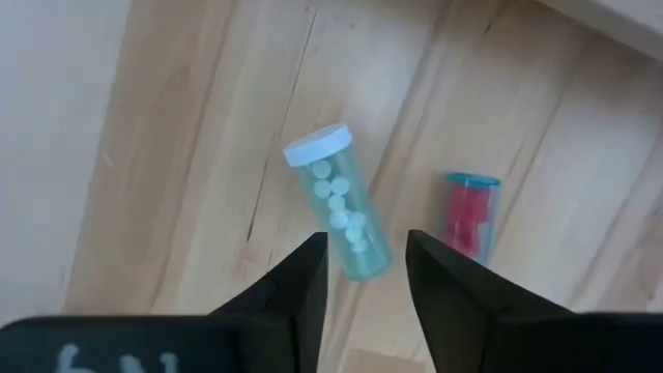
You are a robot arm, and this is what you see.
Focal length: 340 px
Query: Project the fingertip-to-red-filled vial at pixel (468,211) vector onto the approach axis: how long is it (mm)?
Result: about 38 millimetres
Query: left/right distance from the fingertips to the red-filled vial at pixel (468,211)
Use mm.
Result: right by 47 millimetres
